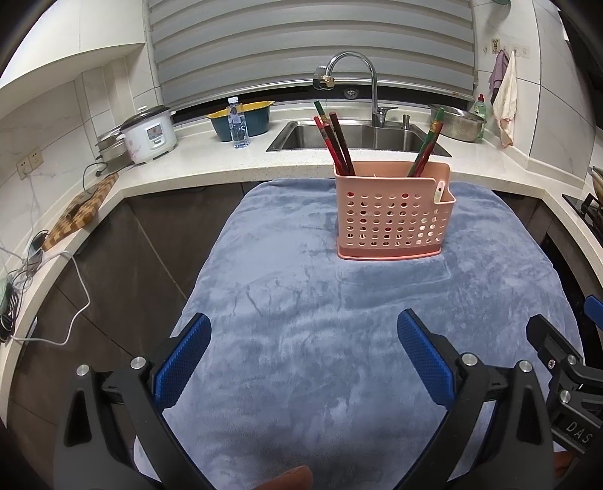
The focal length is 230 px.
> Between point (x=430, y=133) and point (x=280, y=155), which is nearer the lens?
point (x=430, y=133)
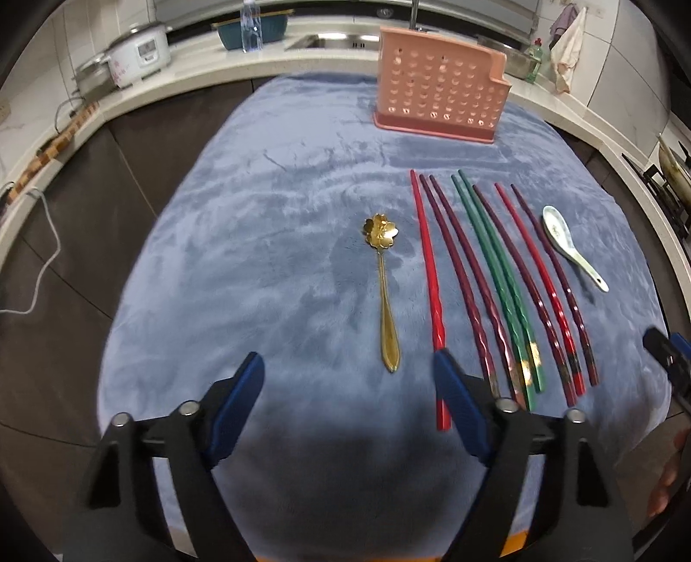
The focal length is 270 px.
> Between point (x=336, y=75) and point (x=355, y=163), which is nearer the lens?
point (x=355, y=163)
